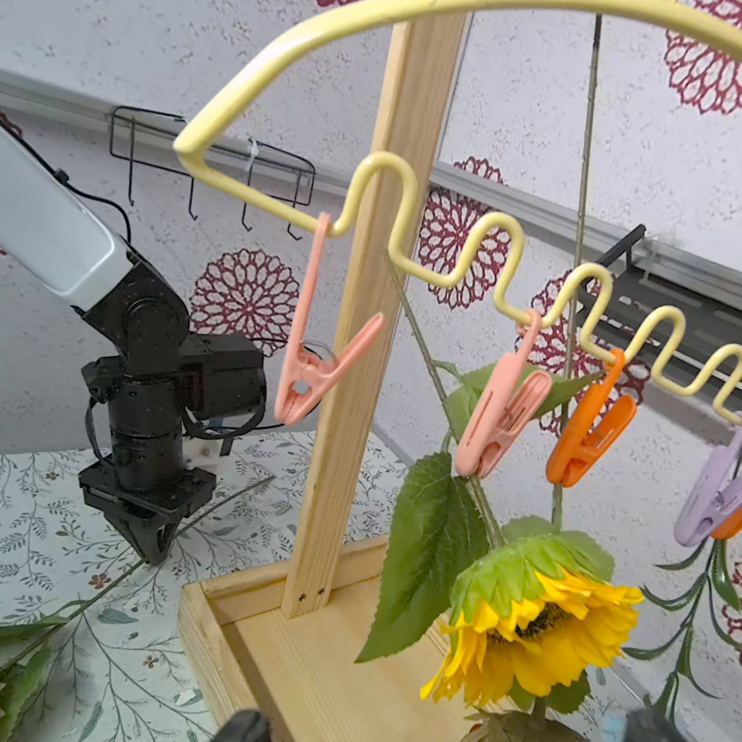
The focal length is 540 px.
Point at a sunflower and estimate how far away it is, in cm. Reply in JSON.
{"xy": [540, 621], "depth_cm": 20.6}
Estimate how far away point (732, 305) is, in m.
0.531
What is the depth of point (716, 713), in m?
0.601
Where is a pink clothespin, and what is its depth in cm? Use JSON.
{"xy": [503, 412], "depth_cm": 25.8}
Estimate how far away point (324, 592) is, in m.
0.563
